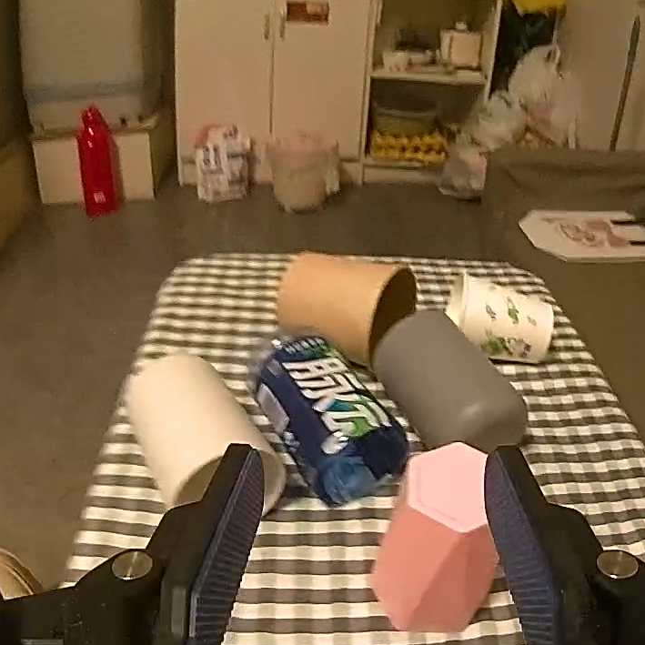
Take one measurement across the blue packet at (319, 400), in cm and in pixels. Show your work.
Real size ≈ 11.6 cm
Endpoints: (280, 337), (375, 490)
Apparent size = √((375 - 280)² + (490 - 337)²) = 180 px
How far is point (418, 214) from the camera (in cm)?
195.4
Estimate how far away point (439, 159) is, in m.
2.161
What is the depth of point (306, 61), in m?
1.843
